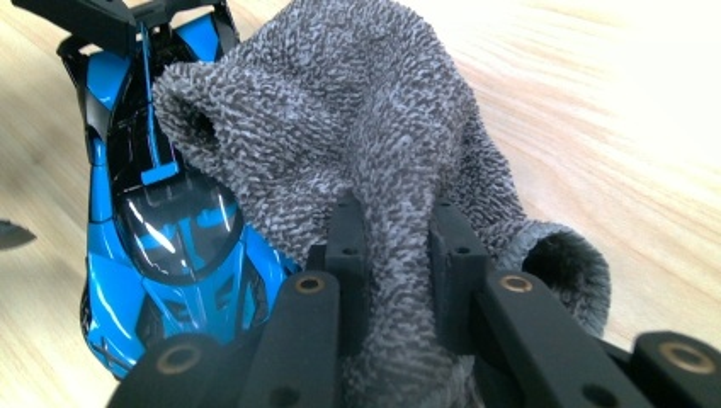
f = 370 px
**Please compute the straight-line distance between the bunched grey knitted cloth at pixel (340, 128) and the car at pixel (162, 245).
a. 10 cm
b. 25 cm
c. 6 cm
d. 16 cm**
c. 6 cm

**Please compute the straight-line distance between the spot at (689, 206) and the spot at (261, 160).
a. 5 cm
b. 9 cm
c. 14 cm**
c. 14 cm

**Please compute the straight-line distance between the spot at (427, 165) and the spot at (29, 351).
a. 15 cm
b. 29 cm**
a. 15 cm

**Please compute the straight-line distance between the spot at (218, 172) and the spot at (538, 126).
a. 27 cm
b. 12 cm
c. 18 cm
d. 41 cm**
b. 12 cm

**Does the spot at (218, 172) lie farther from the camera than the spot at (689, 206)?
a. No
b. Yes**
a. No

